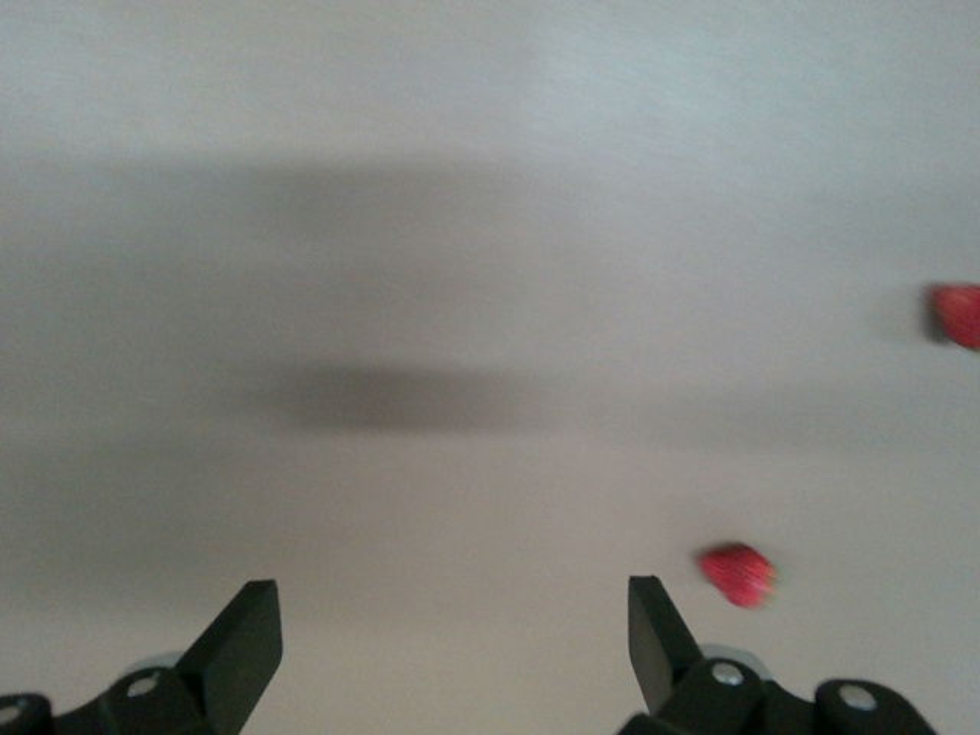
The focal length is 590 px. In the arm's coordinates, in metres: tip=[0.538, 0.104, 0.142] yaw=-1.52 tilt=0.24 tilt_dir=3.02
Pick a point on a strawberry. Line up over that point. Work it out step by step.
Strawberry: at (737, 567)
Spot straight below the gripper: (481, 388)
Gap right in the picture ≈ 0.137 m
Gap up in the picture ≈ -0.097 m
Picture right, in the arm's axes = (cos(yaw), sin(yaw)) = (cos(-1.52), sin(-1.52)) = (0.051, -0.999)
Picture up, in the arm's axes = (-sin(yaw), cos(yaw)) = (0.999, 0.051)
Move = gap right × picture right + gap up × picture up = 0.137 × (0.051, -0.999) + (-0.097) × (0.999, 0.051) = (-0.090, -0.142) m
Goal = tip + move = (0.538, 0.104) + (-0.090, -0.142) = (0.448, -0.038) m
Distance to move = √((-0.090)² + (-0.142)²) = 0.168 m
Lined up to begin with (within 0.02 m)? 0.168 ≥ 0.02, so no
